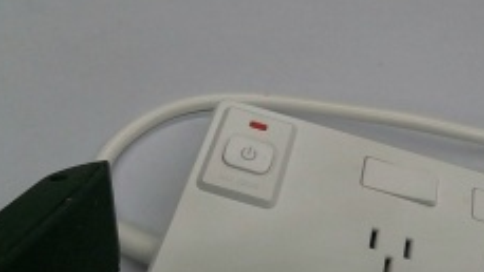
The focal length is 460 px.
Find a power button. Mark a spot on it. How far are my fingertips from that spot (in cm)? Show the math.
Where the fingertips would meet: at (322, 209), depth ~ 11.4 cm
Power button: at (248, 152), depth ~ 17.1 cm
Ahead = object depth - fingertip depth = 17.1 - 11.4 = 5.7 cm
Right of the fingertips ~ -2.3 cm
Down from the fingertips ~ -1.7 cm
Total distance = sqrt(ahead**2 + right**2 + down**2) = sqrt(5.7**2 + (-2.3)**2 + (-1.7)**2) = 6.4 cm
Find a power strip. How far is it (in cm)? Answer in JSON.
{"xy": [330, 266], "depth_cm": 15.6}
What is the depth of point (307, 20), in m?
0.247
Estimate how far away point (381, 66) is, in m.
0.238
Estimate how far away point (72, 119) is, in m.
0.199
